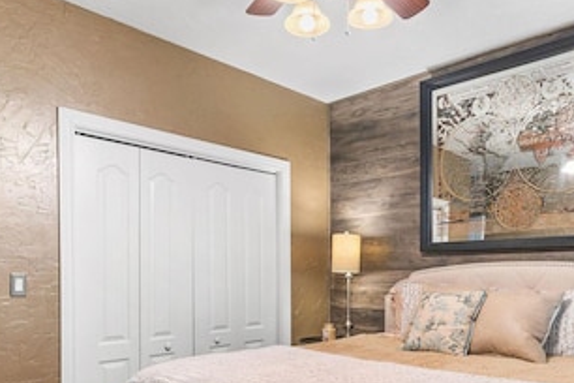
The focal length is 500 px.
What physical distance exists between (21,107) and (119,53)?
27.3 inches

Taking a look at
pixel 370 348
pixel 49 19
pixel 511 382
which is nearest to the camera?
pixel 511 382

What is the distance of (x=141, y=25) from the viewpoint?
136 inches

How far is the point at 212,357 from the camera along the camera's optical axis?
85.3 inches

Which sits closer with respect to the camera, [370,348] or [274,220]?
[370,348]

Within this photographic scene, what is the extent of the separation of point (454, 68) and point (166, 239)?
2356mm

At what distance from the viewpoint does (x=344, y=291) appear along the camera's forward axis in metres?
4.25

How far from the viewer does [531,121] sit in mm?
3058

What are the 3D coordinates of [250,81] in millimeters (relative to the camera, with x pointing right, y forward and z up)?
(-236, 4049, 800)

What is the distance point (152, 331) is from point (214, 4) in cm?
204

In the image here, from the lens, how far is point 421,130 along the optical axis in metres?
3.74

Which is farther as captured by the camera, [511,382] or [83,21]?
[83,21]

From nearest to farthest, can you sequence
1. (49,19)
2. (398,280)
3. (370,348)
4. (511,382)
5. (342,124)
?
(511,382) < (370,348) < (49,19) < (398,280) < (342,124)

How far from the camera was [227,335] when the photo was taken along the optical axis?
370 cm

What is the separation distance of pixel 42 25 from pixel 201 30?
0.86 meters

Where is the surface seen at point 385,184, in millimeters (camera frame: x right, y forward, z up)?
(819, 3999, 39)

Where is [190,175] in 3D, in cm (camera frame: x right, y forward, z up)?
(-64, 367, 8)

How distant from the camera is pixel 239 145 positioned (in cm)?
391

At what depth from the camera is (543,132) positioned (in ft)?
9.79

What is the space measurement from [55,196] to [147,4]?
47.4 inches

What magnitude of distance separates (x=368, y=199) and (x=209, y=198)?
1.29 m

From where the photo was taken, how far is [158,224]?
348cm

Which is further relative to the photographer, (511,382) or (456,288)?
(456,288)
